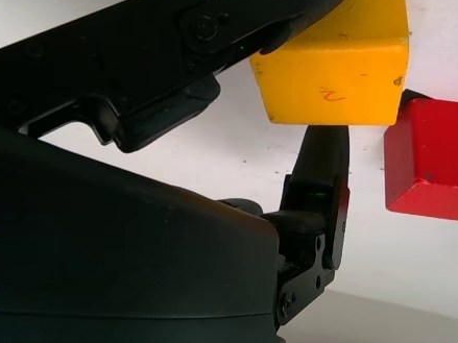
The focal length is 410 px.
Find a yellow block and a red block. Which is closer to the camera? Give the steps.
Yellow block: pixel (338, 73), depth ~ 13.3 cm
Red block: pixel (444, 156), depth ~ 19.8 cm
Compare the depths: 13.3 < 19.8
Answer: yellow block
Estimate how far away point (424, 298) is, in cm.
76.2
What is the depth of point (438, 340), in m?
1.141
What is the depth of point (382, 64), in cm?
12.6
